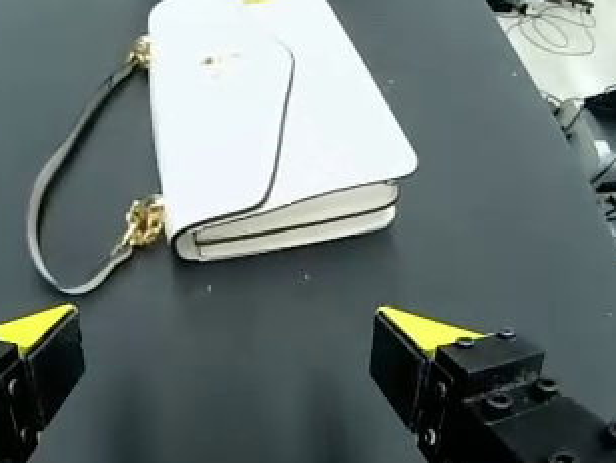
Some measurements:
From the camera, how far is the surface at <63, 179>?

0.266 metres

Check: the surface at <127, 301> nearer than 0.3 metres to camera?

Yes

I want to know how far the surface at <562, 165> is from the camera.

0.310 metres

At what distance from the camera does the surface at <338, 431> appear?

0.216 metres

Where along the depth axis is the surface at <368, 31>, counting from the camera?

0.359 metres

